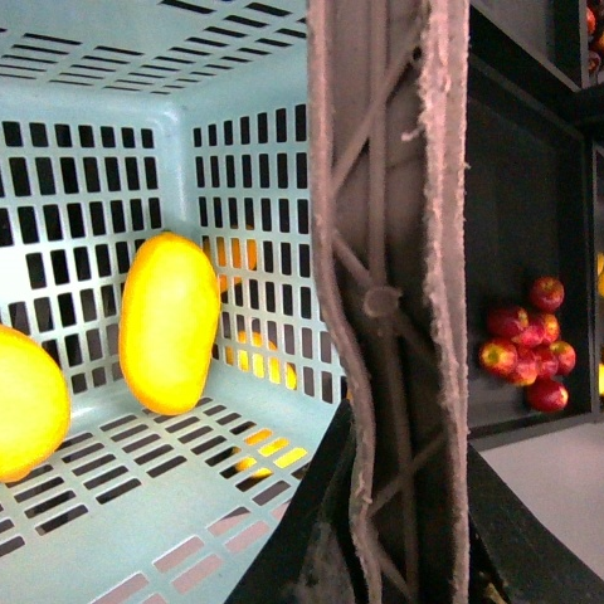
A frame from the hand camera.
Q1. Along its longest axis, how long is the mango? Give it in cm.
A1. 10.8 cm

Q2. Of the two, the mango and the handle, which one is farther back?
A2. the mango

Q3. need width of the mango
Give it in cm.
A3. 5.8 cm

